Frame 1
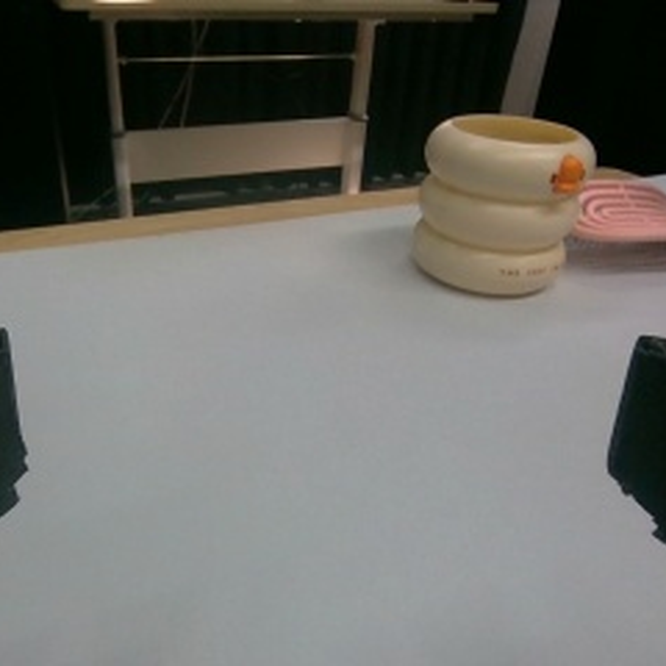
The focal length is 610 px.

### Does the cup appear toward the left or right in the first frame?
right

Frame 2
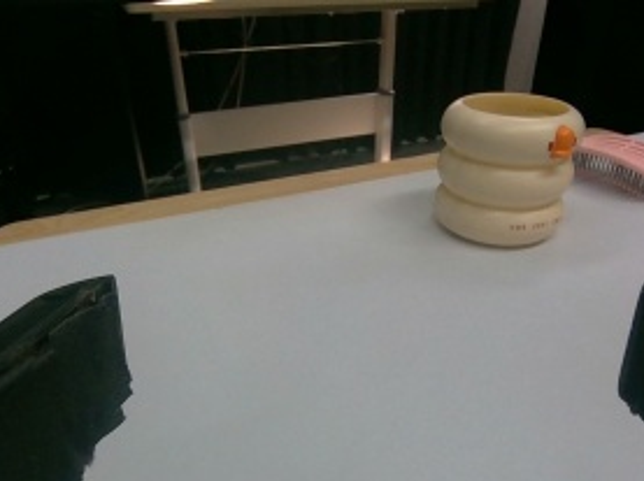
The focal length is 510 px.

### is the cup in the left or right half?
right

